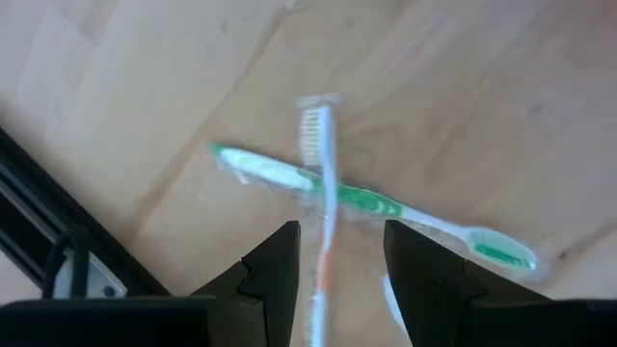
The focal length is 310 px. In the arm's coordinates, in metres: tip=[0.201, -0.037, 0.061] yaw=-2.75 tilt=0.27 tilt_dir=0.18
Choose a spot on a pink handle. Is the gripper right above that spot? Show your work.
Pink handle: at (323, 272)
Spot straight below the gripper: (362, 174)
Gap right in the image ≈ -0.022 m
Gap up in the image ≈ -0.067 m
Image right, in the arm's axes = (cos(yaw), sin(yaw)) = (cos(-2.75), sin(-2.75)) = (-0.924, -0.382)
Image up, in the arm's axes = (-sin(yaw), cos(yaw)) = (0.382, -0.924)
Move = gap right * image right + gap up * image up = -0.022 * (-0.924, -0.382) + (-0.067) * (0.382, -0.924) = (-0.005, 0.070) m
Target = tip + move = (0.201, -0.037) + (-0.005, 0.070) = (0.196, 0.033) m
Distance to move = sqrt((-0.005)^2 + 0.070^2) = 0.070 m
Lined up (within 0.02 m)? 0.070 >= 0.02, so no
